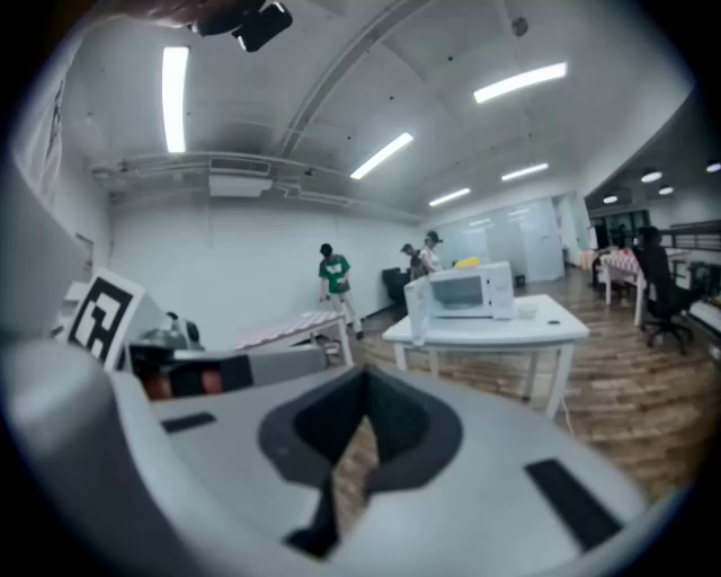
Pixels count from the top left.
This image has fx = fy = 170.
Let me know the depth of pixel <352, 162>. Give it in feet. Roughly is fine. Write numbers in words.

Eleven feet

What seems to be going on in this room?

Someone seems to be using a gripper device in a workspace while other people stand at tables in the background.

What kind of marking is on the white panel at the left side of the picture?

It has a black and white square marker pattern, like a fiducial tag.

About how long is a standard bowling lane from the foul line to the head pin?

It is about 18 metres, or 60 feet, long.

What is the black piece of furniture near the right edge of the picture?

It is an office chair on wheels.

Which of the two, the microwave at <468, 292> or pixel <311, 239>, is further from the camera?

Pixel <311, 239>

Checking: how far is the microwave at <468, 292> from pixel <432, 253>, in feet? Roughly is fine. Write numbers in words.

Five feet

I want to know how far pixel <432, 253> is from the camera. Give it in feet. Roughly is fine. Write numbers in words.

Eight feet

